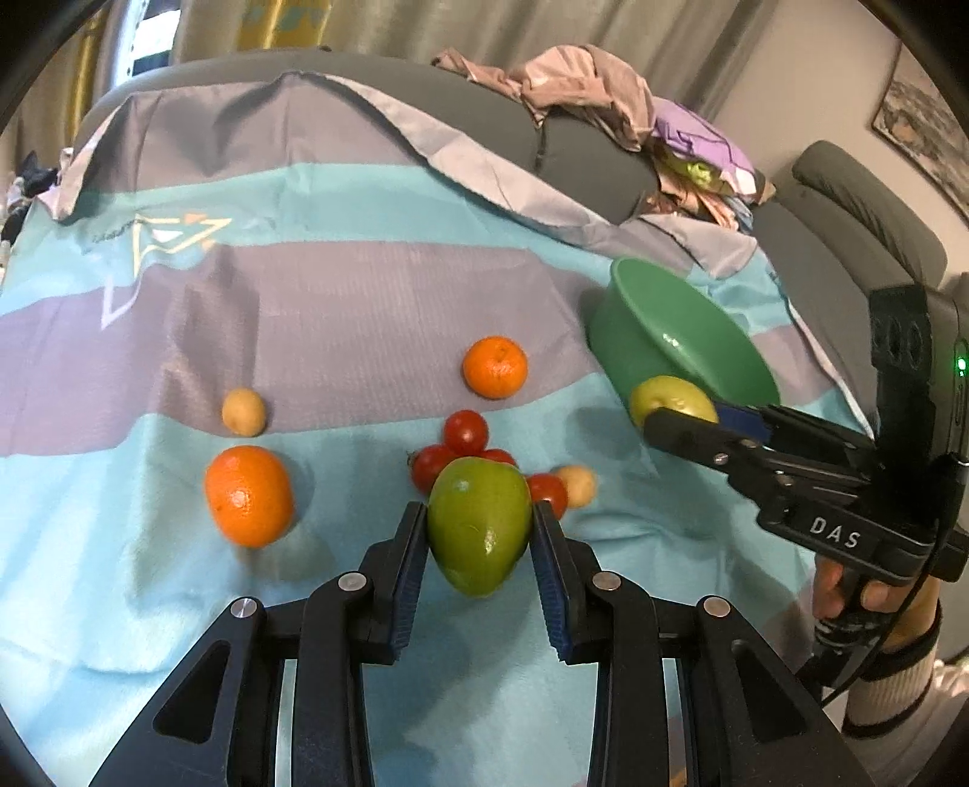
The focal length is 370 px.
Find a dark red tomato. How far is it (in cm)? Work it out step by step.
Position in the image: (466, 430)
Edges: (443, 432), (488, 432)
Size in pixels = 488 - 443 = 45 px
True size ≈ 2.6 cm
Distance from the camera = focal length * true size / size in pixels = 370 * 2.6 / 45 = 21.4 cm
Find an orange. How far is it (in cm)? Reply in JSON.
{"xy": [247, 482], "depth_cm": 12.9}
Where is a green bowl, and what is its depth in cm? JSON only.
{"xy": [708, 351], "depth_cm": 36.2}
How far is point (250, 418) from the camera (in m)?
0.169
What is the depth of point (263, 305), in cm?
22.8
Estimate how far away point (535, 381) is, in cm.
26.5
